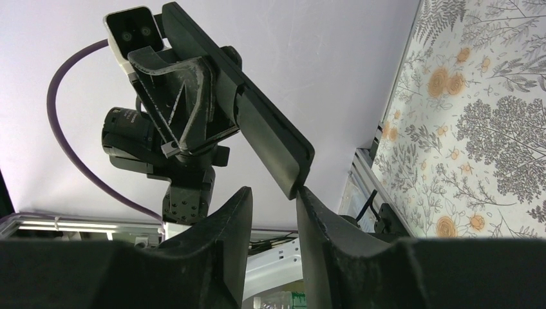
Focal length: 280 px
**Question:** How far off is the spot at [56, 181] from the spot at [67, 21]? In mm, please.
**Answer:** 417 millimeters

**Question:** Find the distance between the spot at [270, 64] and the spot at [434, 170]. In mm, please.
**Answer:** 390 millimeters

**Question:** the spot at [11, 177] vs the spot at [67, 21], which is further away
**Answer:** The spot at [11, 177]

**Question:** Estimate the distance between the camera and the spot at [245, 17]. In mm, please.
**Answer:** 563 millimeters

**Question:** So how far is the spot at [245, 17] from the spot at [11, 177]? In mm, please.
**Answer:** 734 millimeters

**Question:** Okay, the spot at [270, 64] versus the spot at [174, 58]: which one's closer to the camera?
**Answer:** The spot at [174, 58]

**Question:** Is the spot at [56, 181] more in the foreground than the spot at [434, 170]?
**Answer:** No

